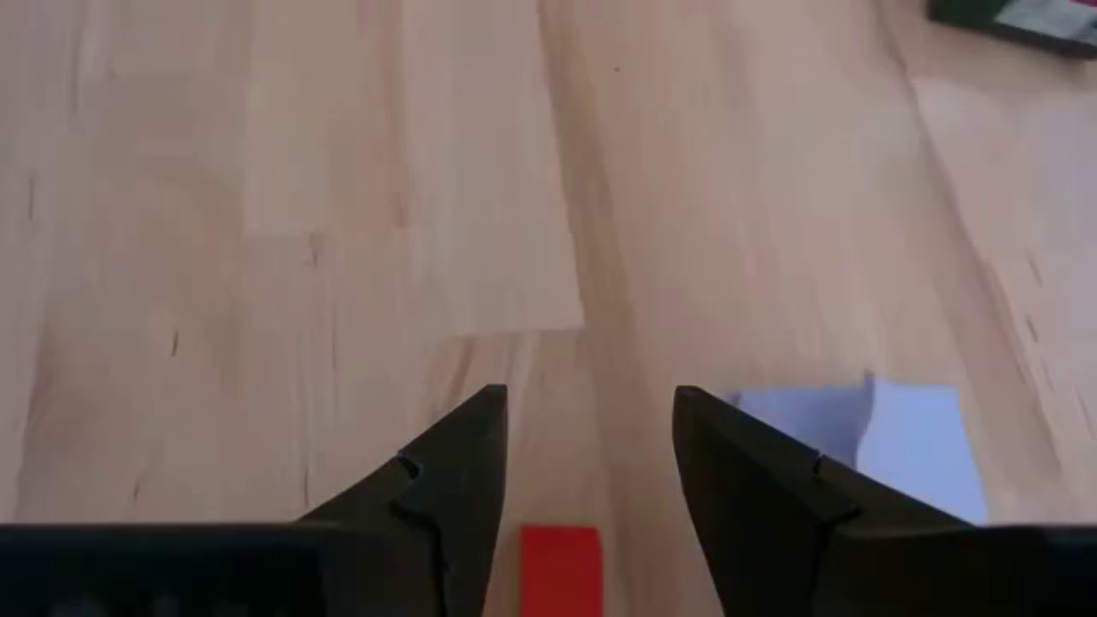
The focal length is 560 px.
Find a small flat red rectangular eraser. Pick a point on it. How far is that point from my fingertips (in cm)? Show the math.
Where the fingertips would meet: at (598, 409), depth ≈ 10.9 cm
Small flat red rectangular eraser: at (561, 571), depth ≈ 13.3 cm
Ahead = object depth - fingertip depth = 13.3 - 10.9 = 2.4 cm
Right of the fingertips ≈ -0.6 cm
Down from the fingertips ≈ 4.3 cm
Straight-line distance = √(ahead² + right² + down²) = √(2.4² + (-0.6)² + 4.3²) = 5.0 cm
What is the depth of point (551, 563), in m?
0.133
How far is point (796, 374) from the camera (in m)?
0.161
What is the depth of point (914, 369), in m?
0.167
